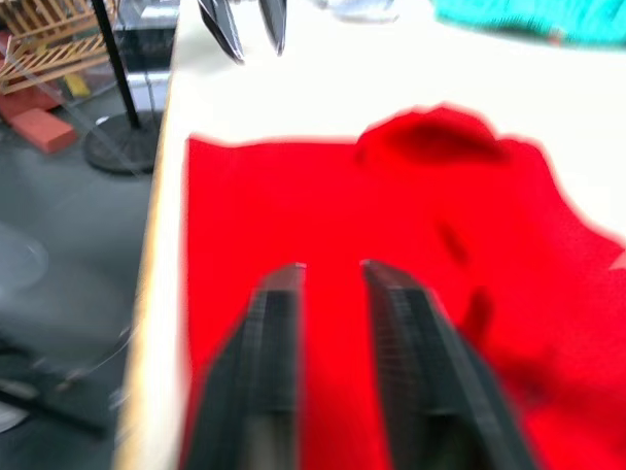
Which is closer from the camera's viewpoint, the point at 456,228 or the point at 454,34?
the point at 456,228

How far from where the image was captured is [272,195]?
204 mm

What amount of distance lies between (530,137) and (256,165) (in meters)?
0.169

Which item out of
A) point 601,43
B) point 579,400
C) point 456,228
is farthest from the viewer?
point 601,43

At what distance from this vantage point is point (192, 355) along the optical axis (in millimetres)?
145

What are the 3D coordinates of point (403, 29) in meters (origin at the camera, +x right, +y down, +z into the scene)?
(0.089, -0.203, 0.395)

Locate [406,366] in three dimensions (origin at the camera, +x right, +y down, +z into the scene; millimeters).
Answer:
(15, 21, 66)

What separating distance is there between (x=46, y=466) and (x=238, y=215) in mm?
846

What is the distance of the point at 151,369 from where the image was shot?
5.54 inches

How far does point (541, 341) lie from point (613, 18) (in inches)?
15.57

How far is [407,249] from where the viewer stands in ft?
0.597

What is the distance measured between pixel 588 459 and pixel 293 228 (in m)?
0.135

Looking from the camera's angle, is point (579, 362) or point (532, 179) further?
point (532, 179)

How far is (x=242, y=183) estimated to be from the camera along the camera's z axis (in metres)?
0.208

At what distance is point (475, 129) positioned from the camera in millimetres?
223

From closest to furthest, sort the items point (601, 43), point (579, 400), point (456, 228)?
point (579, 400) → point (456, 228) → point (601, 43)

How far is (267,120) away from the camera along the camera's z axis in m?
0.268

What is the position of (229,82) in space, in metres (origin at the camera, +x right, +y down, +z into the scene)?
(-0.063, -0.115, 0.303)

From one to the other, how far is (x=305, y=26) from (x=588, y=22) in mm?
268

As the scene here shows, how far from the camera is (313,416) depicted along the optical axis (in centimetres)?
10.5

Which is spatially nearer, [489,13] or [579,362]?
[579,362]

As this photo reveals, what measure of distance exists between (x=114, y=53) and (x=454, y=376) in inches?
47.34

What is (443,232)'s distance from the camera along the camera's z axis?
0.189 meters
